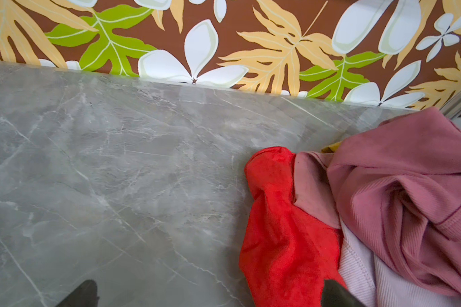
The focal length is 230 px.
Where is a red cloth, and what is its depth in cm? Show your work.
Pixel: (281, 245)
Edge pixels: (239, 263), (339, 255)
Span in the image = sqrt((339 - 239)^2 + (263 - 255)^2) = 100 px
True span ≈ 9.5 cm
Depth = focal length * true span / span in the image = 230 * 9.5 / 100 = 21.9 cm
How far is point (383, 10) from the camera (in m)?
0.435
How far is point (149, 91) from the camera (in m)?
0.418
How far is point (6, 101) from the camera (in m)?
0.334
